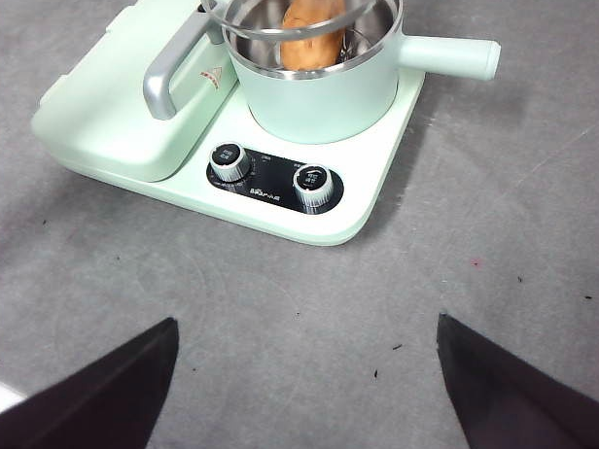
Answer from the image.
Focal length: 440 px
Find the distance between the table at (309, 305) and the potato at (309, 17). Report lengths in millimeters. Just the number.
253

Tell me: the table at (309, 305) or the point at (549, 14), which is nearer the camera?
table at (309, 305)

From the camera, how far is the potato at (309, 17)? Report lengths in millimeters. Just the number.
382

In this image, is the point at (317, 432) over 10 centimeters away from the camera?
yes

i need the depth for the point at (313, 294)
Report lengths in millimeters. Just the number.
399

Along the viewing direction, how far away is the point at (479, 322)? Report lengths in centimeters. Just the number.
36.3

